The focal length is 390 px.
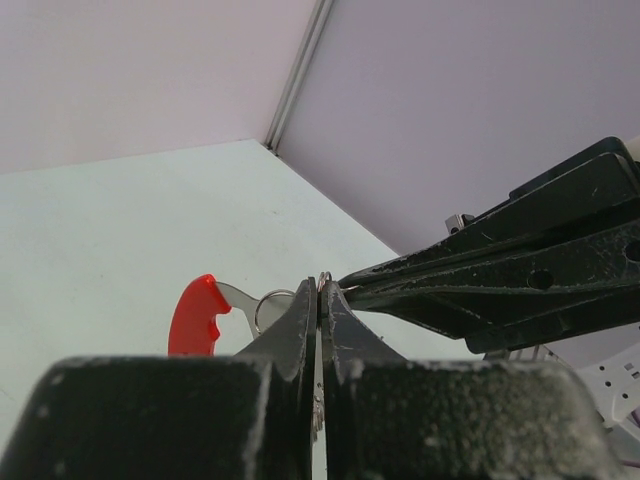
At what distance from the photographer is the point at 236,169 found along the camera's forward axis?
0.83m

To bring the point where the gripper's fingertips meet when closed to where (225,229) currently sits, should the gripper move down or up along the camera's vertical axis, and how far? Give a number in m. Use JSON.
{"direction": "up", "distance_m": 0.041}

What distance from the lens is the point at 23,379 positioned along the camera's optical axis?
383mm

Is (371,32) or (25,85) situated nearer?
(25,85)

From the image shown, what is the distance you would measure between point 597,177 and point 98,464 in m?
0.18

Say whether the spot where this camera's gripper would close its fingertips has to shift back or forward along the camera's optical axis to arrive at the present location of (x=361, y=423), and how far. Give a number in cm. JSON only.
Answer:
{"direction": "back", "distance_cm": 11.6}

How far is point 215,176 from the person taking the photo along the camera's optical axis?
2.563 ft

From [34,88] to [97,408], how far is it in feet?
2.12

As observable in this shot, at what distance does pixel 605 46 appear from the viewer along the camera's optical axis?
0.61 meters

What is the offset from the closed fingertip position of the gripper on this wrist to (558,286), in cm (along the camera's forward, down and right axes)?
(0.3, -0.1, 9.4)

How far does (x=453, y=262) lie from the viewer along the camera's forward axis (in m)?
0.17

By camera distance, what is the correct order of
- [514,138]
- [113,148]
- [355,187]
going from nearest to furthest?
1. [113,148]
2. [514,138]
3. [355,187]

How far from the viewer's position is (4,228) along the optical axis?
49.7 centimetres

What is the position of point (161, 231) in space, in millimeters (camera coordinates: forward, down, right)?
(608, -18, -253)

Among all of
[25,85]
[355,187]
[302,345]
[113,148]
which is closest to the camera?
[302,345]

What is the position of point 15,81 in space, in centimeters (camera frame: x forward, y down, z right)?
(49.5, -20.6, -39.4)

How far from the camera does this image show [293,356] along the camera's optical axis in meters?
0.08

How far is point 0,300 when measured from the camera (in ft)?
1.41

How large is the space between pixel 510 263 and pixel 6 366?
0.47 meters

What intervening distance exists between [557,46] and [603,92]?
0.351 feet

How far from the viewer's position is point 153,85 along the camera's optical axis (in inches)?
25.62

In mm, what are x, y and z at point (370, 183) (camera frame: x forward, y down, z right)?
(915, -139, 110)

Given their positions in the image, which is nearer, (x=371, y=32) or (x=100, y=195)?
(x=100, y=195)

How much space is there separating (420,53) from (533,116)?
0.815 ft

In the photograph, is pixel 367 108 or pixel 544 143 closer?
pixel 544 143

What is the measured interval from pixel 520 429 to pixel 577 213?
150mm

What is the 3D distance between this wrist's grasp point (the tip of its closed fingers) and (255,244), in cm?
54.0
